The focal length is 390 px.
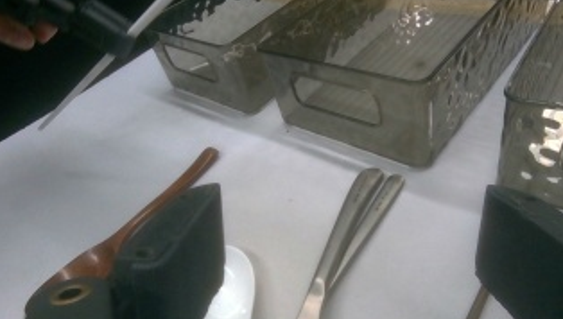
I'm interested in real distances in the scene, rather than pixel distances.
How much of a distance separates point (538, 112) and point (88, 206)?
1.161ft

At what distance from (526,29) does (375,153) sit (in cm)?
19.6

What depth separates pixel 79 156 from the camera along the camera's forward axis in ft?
1.401

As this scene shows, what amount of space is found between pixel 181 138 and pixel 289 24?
0.154m

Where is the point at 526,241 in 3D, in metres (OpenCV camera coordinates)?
(0.051, 0.017, 0.076)

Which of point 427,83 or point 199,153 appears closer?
point 427,83

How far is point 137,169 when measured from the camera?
0.381 m

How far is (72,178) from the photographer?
40.1cm

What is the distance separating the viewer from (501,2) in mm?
280

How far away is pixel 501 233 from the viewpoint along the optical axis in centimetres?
8.4

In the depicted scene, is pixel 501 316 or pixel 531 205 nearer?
pixel 531 205

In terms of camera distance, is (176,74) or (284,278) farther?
(176,74)

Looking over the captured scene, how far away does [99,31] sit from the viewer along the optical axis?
31.1 centimetres

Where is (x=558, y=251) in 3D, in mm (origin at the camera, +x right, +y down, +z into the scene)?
(51, 17, 67)

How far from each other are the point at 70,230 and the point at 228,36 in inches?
12.09

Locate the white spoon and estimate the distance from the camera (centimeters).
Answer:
[232,310], 22.5 centimeters

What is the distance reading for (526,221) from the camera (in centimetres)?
7.5

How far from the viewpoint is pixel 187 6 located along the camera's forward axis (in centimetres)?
47.2
